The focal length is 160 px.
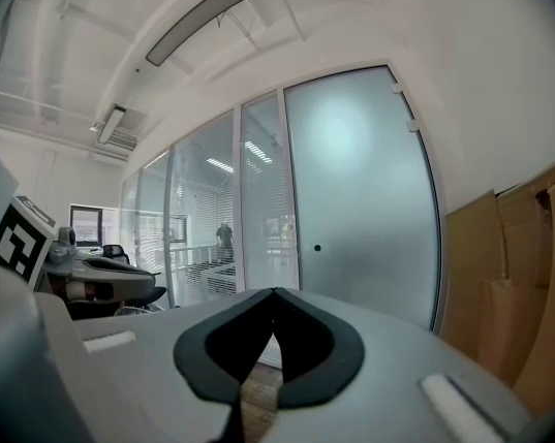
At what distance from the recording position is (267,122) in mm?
1076

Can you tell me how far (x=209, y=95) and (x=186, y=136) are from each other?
1.792ft

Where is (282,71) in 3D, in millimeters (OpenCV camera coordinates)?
(46, -1298, 1016)

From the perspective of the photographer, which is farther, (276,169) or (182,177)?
(182,177)

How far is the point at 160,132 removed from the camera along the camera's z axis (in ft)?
5.83

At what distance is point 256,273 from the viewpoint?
3.585ft

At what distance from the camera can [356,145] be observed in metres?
0.84

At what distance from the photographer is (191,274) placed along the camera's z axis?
4.504 feet

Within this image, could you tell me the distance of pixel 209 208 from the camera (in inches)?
50.22

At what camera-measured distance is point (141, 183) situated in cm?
195.1

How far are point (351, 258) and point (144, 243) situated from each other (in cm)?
253.8

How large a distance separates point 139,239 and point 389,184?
3.02 metres

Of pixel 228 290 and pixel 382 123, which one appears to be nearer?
pixel 382 123

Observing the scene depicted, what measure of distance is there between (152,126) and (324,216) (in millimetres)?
3075

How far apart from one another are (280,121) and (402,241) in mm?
1122

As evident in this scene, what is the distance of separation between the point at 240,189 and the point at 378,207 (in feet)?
3.08

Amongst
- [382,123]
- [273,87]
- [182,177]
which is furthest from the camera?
[182,177]

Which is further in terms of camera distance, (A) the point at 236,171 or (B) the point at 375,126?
(A) the point at 236,171

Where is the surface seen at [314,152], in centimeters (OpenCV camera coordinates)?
(24.4, -45.1, 94.3)

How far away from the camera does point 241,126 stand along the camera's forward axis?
116.8 cm

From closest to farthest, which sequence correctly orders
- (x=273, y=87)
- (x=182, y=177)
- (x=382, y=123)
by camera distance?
(x=382, y=123), (x=273, y=87), (x=182, y=177)

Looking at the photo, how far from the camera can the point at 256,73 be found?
1.12 m

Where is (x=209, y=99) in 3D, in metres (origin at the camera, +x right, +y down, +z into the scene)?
(-0.762, -1.347, 1.361)
